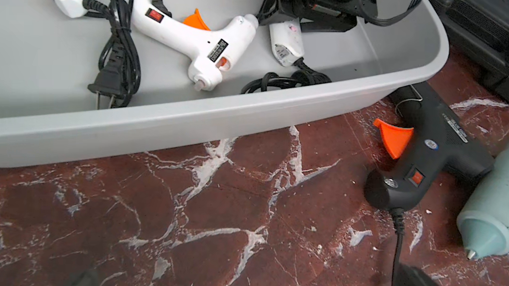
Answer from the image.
Pushing the storage box located at (138,126) leftward: does that bring it nearer the image centre?
a. no
b. yes
a
Which side of the storage box located at (138,126) do I nudge, left or right, so it ends up farther from the middle of the image?
a. right
b. left
a
